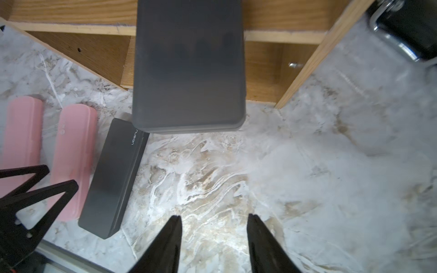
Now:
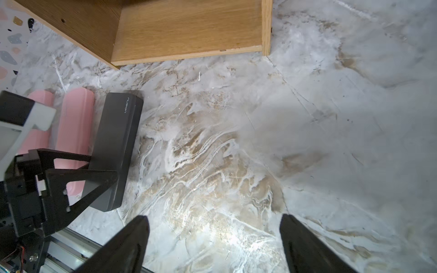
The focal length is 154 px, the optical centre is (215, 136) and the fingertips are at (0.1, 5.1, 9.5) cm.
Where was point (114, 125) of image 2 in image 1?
[122, 152]
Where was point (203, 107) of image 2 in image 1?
[217, 147]
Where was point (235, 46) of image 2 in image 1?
[253, 98]
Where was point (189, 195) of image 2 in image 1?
[200, 228]
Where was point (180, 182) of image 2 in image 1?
[192, 215]
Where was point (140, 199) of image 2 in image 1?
[151, 228]
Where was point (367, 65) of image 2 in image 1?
[357, 135]
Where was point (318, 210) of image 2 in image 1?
[310, 248]
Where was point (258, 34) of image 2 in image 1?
[275, 92]
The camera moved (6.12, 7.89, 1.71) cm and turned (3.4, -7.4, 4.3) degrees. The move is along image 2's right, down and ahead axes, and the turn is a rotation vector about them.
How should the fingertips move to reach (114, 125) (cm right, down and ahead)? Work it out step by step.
Same point in image 1: (122, 152)
Lens distortion: small
Corrected for the turn = (122, 152) rotated by (-3.4, 7.4, -4.3) degrees = (148, 166)
Disparity in y = 166 - 125 = 41 px
Pixels from centre = 166 - 136 = 30 px
Depth = (focal length * move down - pixels from centre * move ahead) / disparity = (154 * 7.89 - 30 * 1.71) / 41 = (1215.06 - 51.3) / 41 = 1163.76 / 41 = 28.4 cm
Right of the camera = (x - centre x) * depth / focal length = (114 - 215) * 28.4 / 154 = -18.6 cm
Down from the camera = (y - centre y) * depth / focal length = (125 - 136) * 28.4 / 154 = -2.0 cm
Offset = (right, down, depth) - fingertips = (-18.6, -2.0, 28.4) - (0.1, 5.1, 9.5) = (-18.7, -7.1, 18.9) cm
If I closed now, would that point be between the fingertips? no
